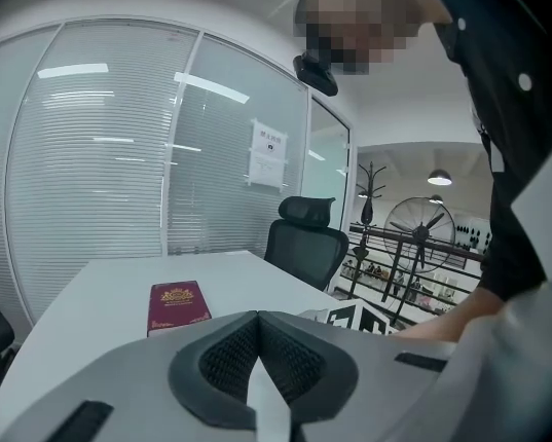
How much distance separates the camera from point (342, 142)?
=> 188.2 centimeters.
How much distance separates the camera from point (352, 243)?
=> 213.9 centimeters.
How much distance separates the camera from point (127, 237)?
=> 62.2 centimeters.
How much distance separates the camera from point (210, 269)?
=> 67.6 centimeters.
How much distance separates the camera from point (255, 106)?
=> 101.1 centimeters.
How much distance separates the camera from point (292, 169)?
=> 130.6 centimeters.
